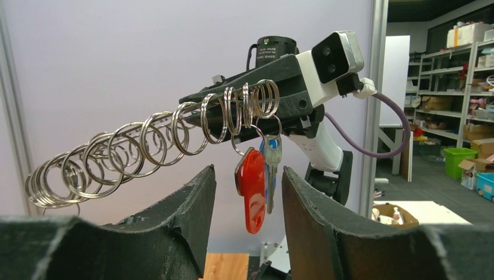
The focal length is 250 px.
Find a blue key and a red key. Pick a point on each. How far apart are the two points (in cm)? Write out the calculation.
Blue key: at (273, 144), depth ≈ 15.4 cm
Red key: at (249, 174), depth ≈ 13.4 cm
Gap in the image plane ≈ 2.1 cm
Depth gap = 15.4 - 13.4 = 2.0 cm
Total distance = sqrt(gap in the image plane^2 + depth gap^2) = sqrt(2.1^2 + 2.0^2) = 2.9 cm
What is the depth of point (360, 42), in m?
0.647
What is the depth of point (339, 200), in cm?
53.6
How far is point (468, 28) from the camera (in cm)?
382.5
